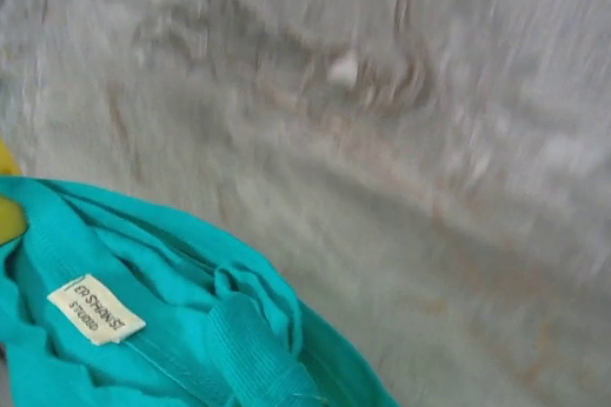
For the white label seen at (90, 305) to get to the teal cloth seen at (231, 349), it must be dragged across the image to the right.
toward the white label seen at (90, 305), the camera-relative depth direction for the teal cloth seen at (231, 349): farther
